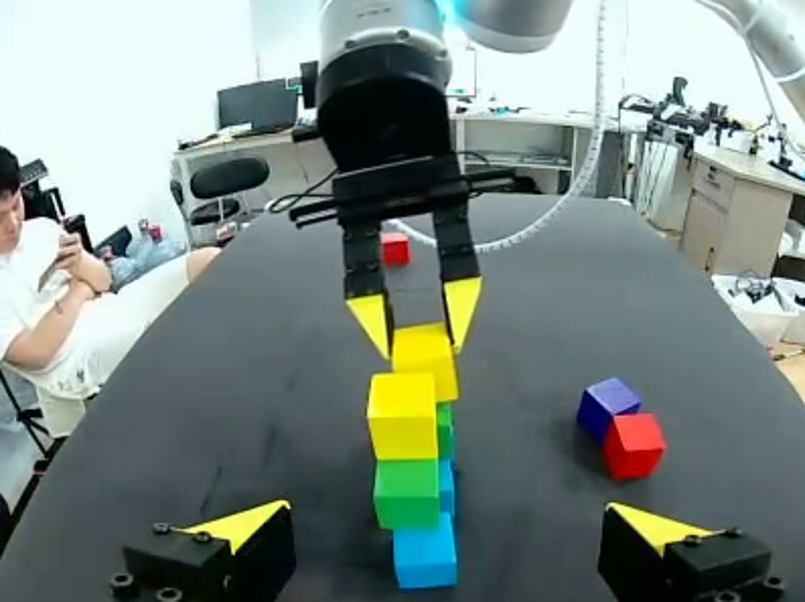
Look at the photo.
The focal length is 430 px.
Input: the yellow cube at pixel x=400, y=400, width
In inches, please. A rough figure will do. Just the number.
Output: 1
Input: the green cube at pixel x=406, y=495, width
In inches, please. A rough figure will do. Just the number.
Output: 1
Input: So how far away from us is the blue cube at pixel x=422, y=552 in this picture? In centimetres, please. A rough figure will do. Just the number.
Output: 19
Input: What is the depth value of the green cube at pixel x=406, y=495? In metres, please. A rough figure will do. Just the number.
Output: 0.19
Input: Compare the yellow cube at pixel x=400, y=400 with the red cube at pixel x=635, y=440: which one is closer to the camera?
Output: yellow cube
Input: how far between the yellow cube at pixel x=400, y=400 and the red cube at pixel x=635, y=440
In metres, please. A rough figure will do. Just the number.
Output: 0.15
